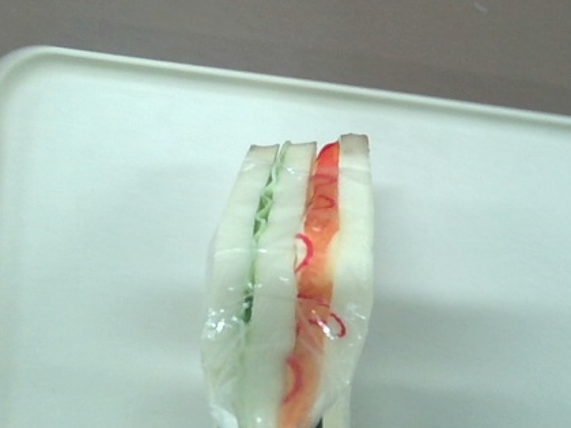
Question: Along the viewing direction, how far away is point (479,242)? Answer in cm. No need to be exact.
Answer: Around 27 centimetres.

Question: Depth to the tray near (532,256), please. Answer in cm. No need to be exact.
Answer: Around 27 centimetres.

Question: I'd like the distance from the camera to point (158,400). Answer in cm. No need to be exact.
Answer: Around 28 centimetres.

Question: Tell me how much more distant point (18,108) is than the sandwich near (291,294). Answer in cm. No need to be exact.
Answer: Around 14 centimetres.

